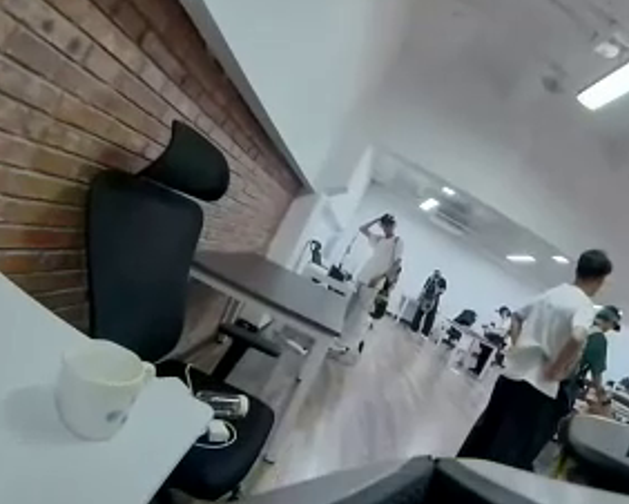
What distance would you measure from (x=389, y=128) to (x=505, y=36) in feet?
4.568

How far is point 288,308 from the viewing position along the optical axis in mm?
1586

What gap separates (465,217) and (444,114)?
6.898 feet

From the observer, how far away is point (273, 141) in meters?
2.037

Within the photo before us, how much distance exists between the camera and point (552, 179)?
297.4 centimetres

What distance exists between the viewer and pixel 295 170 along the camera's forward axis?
2.481 meters

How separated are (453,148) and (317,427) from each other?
9.376ft

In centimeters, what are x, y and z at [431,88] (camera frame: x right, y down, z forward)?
(109.1, -170.7, 315.3)

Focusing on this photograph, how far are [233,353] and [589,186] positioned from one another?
3827 millimetres

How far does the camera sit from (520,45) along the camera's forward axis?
2168 millimetres

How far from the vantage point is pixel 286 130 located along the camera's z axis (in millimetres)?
1739

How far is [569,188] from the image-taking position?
9.625 feet

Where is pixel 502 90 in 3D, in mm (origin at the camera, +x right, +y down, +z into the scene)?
(1775, -1712, 2897)

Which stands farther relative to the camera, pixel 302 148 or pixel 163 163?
pixel 302 148

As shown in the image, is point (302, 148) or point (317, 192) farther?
point (317, 192)

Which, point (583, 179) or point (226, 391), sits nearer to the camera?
point (226, 391)

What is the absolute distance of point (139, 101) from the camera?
942 millimetres
